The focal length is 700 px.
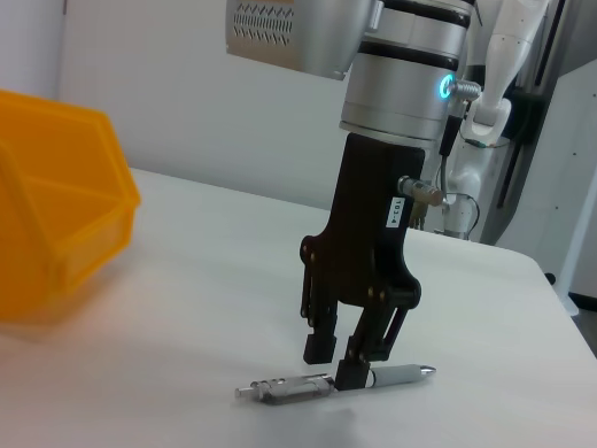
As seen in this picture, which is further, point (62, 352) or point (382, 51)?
point (62, 352)

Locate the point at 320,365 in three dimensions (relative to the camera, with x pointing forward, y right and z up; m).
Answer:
(0.475, 0.015, -0.097)

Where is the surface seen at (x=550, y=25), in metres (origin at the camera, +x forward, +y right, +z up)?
(1.956, 0.690, 0.544)

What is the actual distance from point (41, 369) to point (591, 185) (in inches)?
72.81

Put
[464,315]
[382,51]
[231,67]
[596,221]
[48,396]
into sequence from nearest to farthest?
[382,51] < [48,396] < [464,315] < [231,67] < [596,221]

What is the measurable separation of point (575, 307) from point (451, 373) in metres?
2.205

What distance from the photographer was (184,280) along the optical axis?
1.862 ft

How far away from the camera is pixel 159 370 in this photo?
0.431 metres

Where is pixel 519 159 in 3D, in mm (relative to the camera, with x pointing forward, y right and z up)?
(2052, 640, 188)

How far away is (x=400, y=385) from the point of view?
471mm

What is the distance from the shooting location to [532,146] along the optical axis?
6.643ft

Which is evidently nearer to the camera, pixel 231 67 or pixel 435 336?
pixel 435 336

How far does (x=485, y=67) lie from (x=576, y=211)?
484 mm

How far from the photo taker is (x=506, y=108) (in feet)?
6.157

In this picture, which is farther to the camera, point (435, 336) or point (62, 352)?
point (435, 336)

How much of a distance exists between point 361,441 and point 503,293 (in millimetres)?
329

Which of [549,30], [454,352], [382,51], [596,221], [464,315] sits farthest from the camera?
[596,221]

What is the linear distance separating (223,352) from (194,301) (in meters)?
0.076

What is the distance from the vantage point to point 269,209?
80.6 cm

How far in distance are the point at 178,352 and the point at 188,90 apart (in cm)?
47.8

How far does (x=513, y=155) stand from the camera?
205.7cm

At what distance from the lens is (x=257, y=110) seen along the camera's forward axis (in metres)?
0.858

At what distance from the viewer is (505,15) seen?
184.8 centimetres
